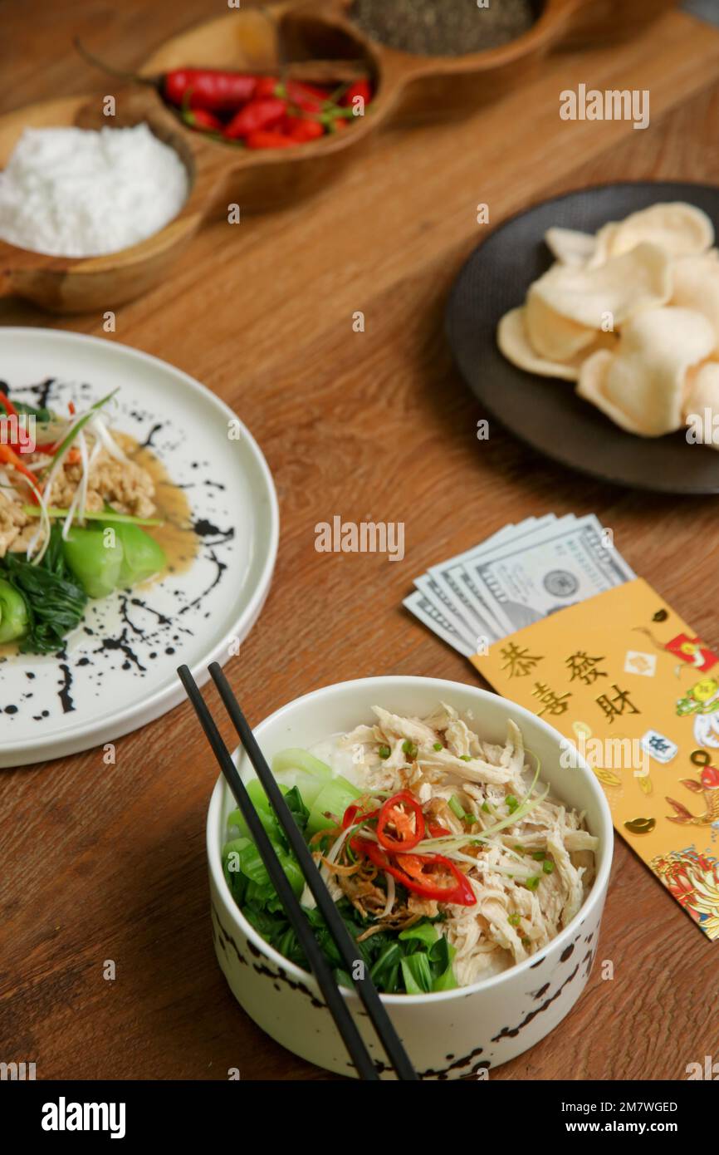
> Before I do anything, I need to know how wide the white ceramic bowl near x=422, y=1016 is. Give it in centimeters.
Maybe 14.4 cm.
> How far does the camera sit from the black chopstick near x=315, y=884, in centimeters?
59.7 cm or so.
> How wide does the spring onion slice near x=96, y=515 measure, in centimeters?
Something like 0.5 cm.
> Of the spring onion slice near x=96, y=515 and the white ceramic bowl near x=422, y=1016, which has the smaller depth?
I'd say the white ceramic bowl.
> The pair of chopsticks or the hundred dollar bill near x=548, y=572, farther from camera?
The hundred dollar bill is the more distant one.
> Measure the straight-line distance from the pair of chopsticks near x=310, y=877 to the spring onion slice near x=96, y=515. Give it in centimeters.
I'd say 23.2 cm.
